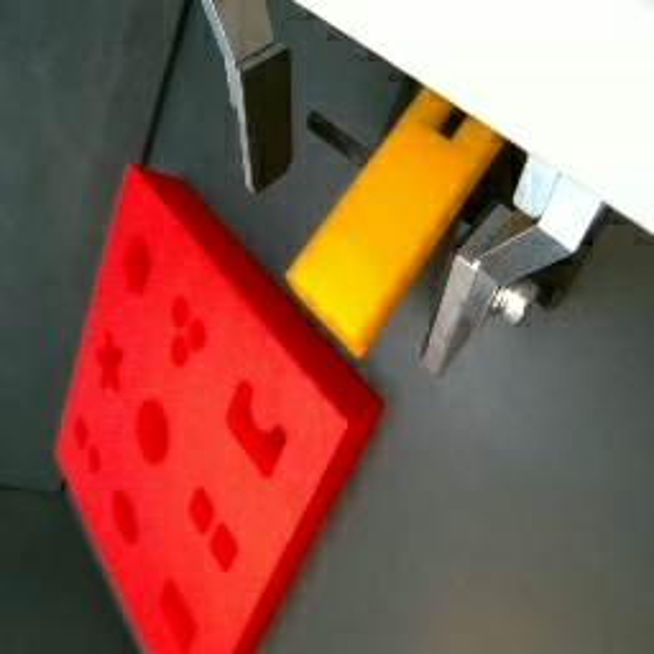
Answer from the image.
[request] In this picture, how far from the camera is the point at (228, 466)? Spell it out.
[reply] Two hundred fifty-five millimetres.
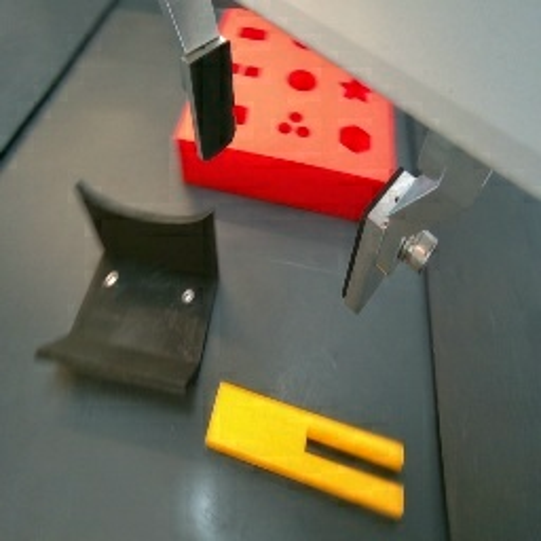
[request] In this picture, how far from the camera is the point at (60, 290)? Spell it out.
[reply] Three hundred eighteen millimetres.
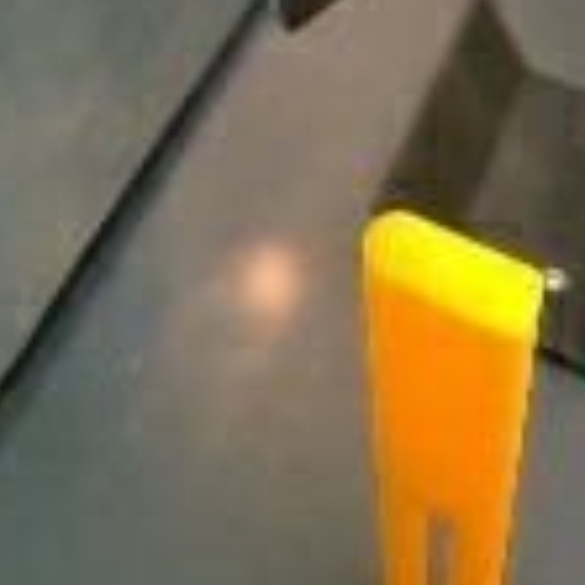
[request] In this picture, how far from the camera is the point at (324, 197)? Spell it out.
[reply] Three hundred ninety-four millimetres.
